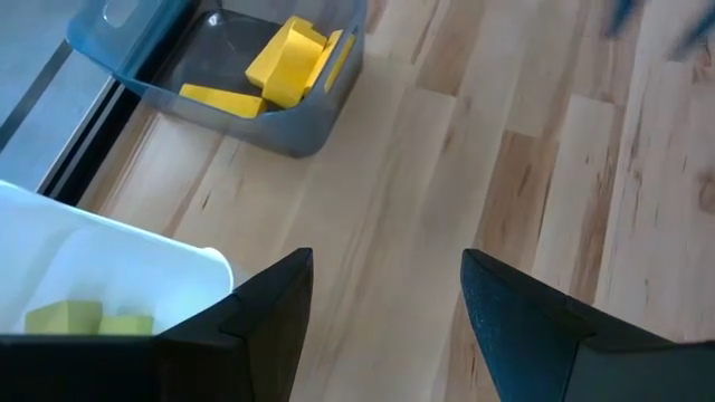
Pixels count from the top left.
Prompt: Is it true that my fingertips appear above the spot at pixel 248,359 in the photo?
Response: yes

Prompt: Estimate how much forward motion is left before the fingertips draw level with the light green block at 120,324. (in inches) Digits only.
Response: 4.2

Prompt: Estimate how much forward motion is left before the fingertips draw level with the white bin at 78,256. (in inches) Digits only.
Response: 6.0

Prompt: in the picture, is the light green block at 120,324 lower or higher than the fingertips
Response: lower

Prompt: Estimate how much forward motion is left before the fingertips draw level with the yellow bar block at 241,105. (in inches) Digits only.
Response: 8.2

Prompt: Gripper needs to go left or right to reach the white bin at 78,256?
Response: left

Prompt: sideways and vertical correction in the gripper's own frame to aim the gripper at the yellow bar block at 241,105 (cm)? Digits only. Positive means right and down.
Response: (-10.7, -3.1)

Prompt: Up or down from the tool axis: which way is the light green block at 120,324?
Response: down

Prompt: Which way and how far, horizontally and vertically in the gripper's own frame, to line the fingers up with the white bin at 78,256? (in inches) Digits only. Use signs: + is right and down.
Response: (-9.1, 3.1)

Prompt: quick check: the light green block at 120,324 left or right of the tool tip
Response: left

